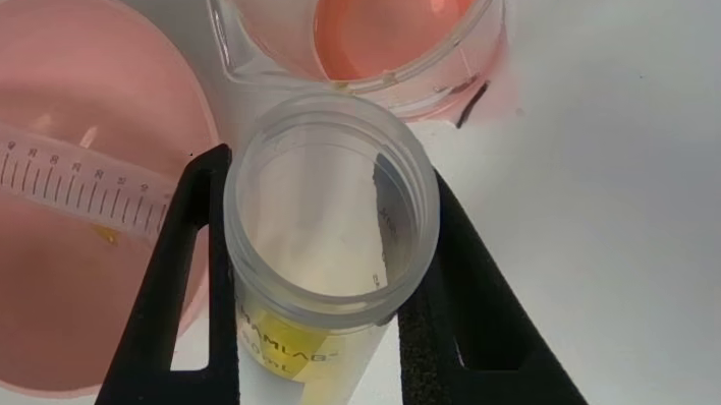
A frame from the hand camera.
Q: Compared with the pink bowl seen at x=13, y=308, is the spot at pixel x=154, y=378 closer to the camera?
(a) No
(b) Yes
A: (b) Yes
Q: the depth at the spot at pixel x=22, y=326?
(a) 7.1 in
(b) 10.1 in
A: (b) 10.1 in
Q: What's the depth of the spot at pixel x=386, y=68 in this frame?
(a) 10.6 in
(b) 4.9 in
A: (a) 10.6 in
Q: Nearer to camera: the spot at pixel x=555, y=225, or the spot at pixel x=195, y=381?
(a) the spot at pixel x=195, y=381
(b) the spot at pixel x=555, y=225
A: (a) the spot at pixel x=195, y=381
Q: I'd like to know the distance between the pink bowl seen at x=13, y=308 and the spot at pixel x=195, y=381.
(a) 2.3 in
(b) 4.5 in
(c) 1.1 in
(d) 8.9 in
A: (d) 8.9 in
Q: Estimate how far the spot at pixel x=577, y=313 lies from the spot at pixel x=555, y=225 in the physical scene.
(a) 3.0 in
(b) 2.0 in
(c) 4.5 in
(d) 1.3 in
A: (d) 1.3 in
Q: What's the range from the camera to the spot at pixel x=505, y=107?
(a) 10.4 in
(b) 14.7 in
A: (a) 10.4 in
